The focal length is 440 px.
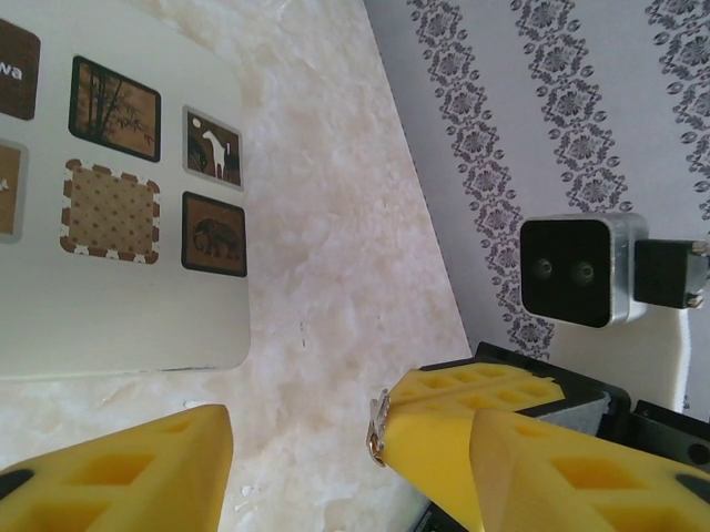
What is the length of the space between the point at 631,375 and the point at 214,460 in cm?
15.5

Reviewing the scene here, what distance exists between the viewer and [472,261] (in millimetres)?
680

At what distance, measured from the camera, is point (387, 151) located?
57.5 centimetres

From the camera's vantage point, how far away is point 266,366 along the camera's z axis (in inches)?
13.29

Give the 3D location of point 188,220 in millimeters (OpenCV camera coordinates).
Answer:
(-77, -24, 209)

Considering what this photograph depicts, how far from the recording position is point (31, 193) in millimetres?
159

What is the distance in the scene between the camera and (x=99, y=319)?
6.63 inches

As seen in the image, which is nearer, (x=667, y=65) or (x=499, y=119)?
(x=667, y=65)

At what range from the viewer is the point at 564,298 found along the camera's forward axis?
0.169m

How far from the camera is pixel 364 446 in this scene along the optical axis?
1.332 ft

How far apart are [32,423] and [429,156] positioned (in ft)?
1.983

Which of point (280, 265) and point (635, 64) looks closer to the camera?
point (280, 265)

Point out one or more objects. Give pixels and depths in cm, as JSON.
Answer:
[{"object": "key", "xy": [379, 431], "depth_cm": 12.6}, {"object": "box", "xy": [111, 310], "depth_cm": 17.3}]

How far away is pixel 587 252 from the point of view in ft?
0.524

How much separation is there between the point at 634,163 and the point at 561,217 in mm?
476

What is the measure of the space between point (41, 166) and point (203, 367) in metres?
0.104

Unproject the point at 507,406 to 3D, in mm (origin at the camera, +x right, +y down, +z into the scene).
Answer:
(48, 41, 131)

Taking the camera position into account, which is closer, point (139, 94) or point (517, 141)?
point (139, 94)
